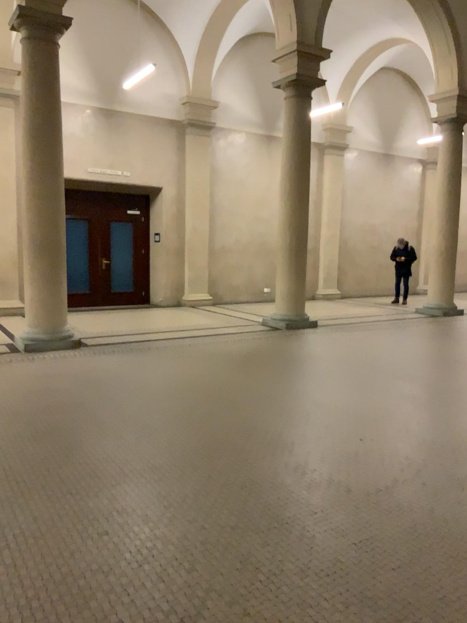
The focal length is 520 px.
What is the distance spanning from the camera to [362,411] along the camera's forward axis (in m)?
4.33

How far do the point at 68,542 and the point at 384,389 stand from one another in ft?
10.9

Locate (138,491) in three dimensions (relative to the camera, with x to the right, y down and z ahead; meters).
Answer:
(-0.53, 1.05, 2.91)

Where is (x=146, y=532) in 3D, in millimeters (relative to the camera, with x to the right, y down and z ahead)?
(-417, 1100, 2498)

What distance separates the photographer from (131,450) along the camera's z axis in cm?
348

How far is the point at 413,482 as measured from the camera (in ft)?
10.2

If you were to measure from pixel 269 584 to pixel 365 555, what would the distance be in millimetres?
497

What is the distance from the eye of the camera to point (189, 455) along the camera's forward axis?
3.42 m

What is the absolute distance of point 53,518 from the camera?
8.56 ft

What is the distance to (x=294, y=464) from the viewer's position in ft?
10.8

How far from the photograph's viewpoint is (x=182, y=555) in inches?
91.7

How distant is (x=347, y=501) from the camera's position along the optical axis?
285cm

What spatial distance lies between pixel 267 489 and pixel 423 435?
1493 millimetres

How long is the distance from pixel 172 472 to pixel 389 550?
1.34 meters

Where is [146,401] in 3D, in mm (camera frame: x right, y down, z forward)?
(-755, 845, 4520)

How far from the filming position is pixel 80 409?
14.1 feet
